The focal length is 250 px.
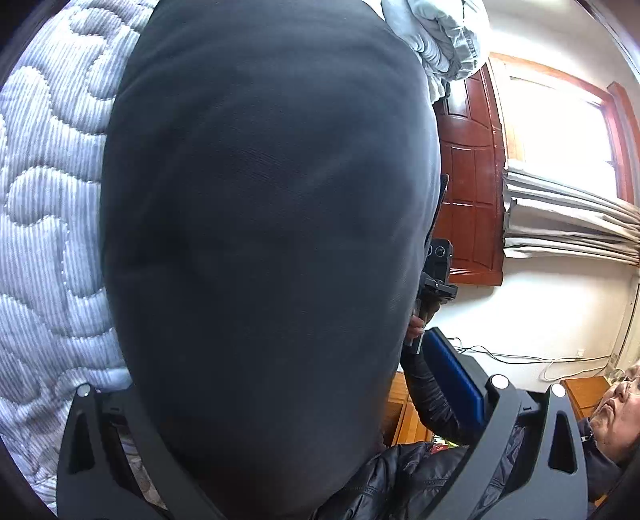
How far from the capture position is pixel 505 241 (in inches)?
44.15

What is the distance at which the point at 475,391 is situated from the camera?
0.221 ft

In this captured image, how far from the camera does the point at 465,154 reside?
1.139 meters

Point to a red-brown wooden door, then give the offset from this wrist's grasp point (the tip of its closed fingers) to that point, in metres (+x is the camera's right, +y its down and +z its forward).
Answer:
[468,180], offset (0.825, -0.531, 1.034)

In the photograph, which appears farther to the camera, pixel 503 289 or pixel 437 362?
pixel 503 289

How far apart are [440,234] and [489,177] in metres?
0.486

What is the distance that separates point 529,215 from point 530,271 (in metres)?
0.445

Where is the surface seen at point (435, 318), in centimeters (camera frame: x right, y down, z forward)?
(70.4, 31.3, 141.2)

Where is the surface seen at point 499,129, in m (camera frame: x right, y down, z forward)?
(1.115, -0.871, 1.074)

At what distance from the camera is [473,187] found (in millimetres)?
1167

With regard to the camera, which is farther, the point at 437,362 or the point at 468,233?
the point at 468,233

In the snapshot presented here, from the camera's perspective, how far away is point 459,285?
4.407ft

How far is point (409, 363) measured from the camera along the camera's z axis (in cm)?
42.5

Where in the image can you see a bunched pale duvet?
[440,36]

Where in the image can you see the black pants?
[263,248]

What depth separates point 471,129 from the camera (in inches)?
43.35

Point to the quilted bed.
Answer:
(43, 239)

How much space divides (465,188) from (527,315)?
3.169 ft

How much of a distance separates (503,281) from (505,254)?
0.737 ft

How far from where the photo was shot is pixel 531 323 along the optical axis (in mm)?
1222

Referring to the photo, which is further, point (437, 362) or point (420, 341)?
point (420, 341)
